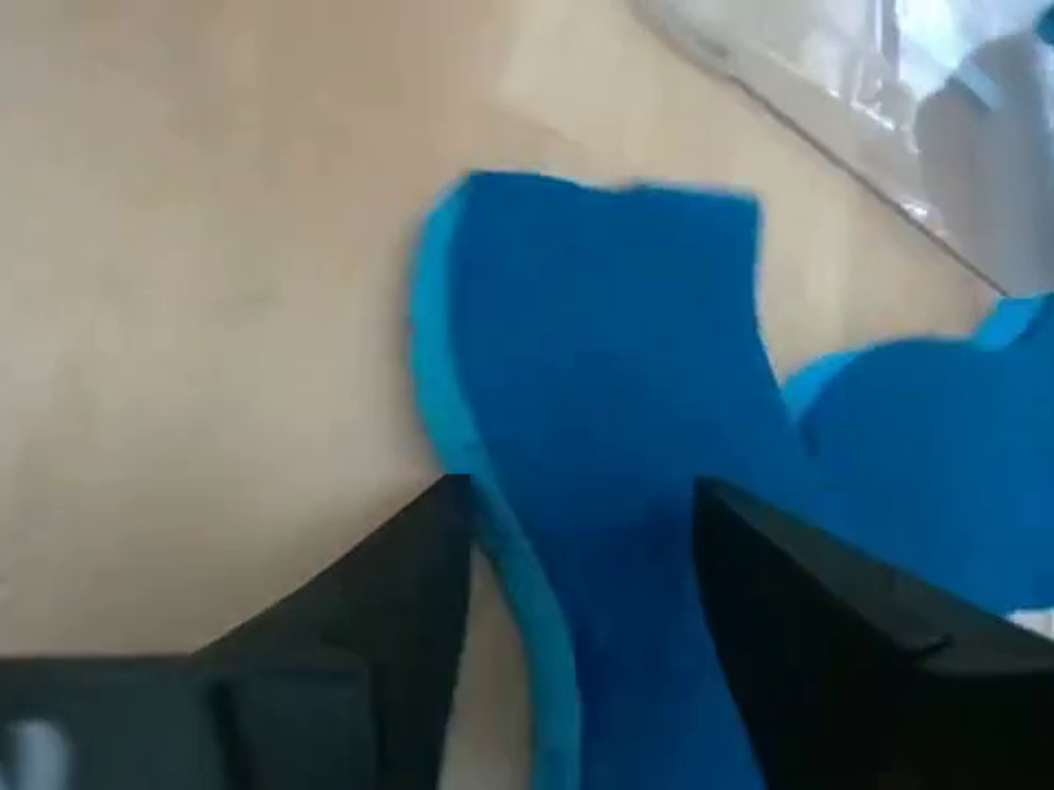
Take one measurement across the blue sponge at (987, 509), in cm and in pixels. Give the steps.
Real size: about 5.9 cm
Edges: (928, 341), (1021, 606)
Apparent size = sqrt((1021 - 928)^2 + (606 - 341)^2) = 281 px
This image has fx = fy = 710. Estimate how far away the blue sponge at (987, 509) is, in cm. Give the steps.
Distance = focal length * real size / apparent size = 710 * 5.9 / 281 = 14.9 cm
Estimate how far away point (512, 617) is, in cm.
10.6
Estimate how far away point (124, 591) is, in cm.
8.9
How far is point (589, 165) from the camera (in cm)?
13.5
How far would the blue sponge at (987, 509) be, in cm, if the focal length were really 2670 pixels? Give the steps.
Distance = focal length * real size / apparent size = 2670 * 5.9 / 281 = 56.1 cm
